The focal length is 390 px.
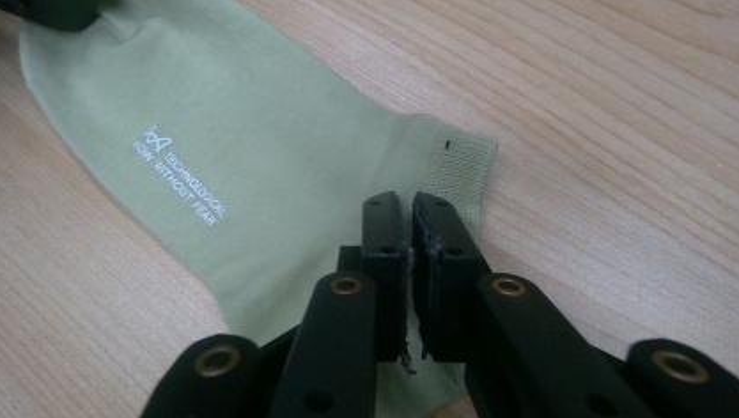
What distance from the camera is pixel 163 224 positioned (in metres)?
0.119

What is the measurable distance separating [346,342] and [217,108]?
0.103 meters

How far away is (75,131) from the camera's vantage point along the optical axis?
13.1 cm

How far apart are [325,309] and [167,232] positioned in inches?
3.06

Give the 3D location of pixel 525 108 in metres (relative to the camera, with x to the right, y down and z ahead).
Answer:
(0.052, -0.033, 0.128)

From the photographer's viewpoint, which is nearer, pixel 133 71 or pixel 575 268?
pixel 575 268

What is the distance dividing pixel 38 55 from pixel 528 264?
185mm

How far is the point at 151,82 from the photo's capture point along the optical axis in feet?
0.442

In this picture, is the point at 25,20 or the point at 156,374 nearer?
the point at 156,374

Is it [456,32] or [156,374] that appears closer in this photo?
[156,374]

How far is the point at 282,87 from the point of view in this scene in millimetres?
134

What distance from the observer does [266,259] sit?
0.313 feet

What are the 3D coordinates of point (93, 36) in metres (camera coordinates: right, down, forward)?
(-0.103, -0.064, 0.141)

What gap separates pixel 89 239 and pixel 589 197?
15.7 centimetres

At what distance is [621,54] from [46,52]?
0.206 meters

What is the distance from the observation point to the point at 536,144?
0.124 meters

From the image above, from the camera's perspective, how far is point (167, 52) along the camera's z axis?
13.7 cm

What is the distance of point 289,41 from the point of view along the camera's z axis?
0.460 ft

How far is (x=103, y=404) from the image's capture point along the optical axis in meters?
0.105

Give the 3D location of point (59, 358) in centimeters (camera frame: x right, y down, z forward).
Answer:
(-9.0, 4.3, 11.0)

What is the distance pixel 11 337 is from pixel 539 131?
0.568ft
